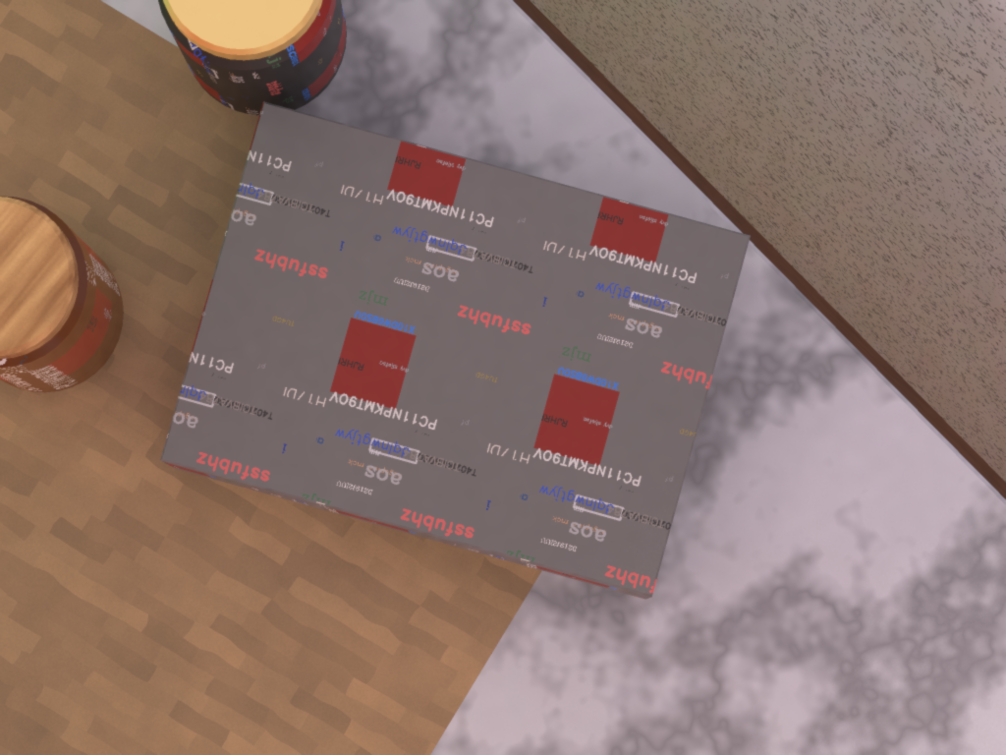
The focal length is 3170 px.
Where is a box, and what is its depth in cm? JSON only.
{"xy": [456, 350], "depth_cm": 133.1}
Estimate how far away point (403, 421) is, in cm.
132.9
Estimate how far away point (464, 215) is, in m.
1.336
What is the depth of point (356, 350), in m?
1.331
